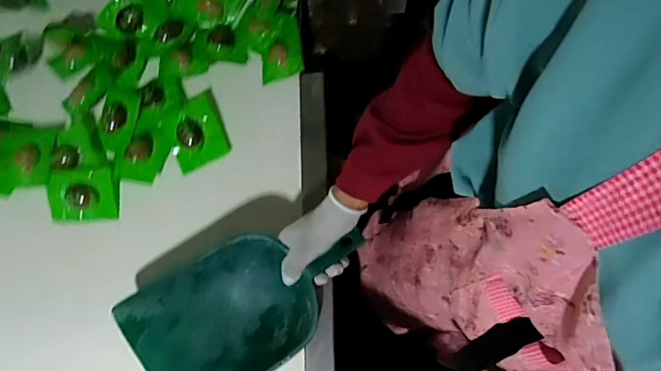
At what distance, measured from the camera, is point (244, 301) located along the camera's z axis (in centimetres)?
59.5

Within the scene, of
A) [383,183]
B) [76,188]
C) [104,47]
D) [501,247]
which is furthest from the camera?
[104,47]

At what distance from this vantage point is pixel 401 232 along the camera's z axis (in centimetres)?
63.4

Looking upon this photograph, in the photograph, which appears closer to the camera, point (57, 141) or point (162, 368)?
point (162, 368)

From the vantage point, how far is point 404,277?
635 millimetres

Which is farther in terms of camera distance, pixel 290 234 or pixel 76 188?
pixel 76 188

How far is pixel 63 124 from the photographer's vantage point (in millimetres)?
718

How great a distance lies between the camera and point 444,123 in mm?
459

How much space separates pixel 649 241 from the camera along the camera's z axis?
21.0cm

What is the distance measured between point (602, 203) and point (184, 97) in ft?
2.024

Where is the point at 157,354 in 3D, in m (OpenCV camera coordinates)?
(-0.217, 0.213, 0.555)

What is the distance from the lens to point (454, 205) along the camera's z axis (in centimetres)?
48.3

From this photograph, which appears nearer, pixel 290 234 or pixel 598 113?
pixel 598 113

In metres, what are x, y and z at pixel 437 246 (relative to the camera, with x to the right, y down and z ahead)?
(0.123, 0.071, 0.518)

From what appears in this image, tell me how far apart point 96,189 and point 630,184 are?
64.3cm

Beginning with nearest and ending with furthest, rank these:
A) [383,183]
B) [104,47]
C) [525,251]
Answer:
[525,251]
[383,183]
[104,47]

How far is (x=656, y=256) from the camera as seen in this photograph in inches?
8.36

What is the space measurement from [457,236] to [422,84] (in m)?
0.161

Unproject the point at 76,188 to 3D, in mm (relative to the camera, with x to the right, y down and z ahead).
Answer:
(-368, 6, 647)

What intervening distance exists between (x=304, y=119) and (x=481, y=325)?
38.0 centimetres

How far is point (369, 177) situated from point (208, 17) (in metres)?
0.427

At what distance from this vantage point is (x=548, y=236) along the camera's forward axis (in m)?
0.270

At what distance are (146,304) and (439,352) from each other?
0.542 metres
